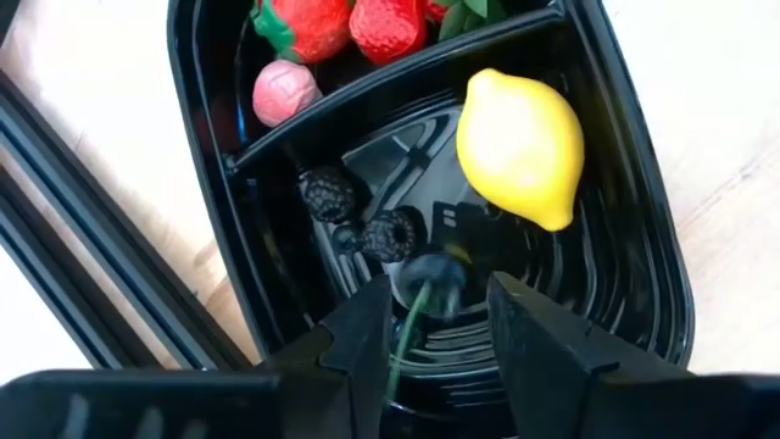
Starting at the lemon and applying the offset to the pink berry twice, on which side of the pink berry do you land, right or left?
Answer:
left
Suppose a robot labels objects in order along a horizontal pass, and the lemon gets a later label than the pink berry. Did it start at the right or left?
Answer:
left
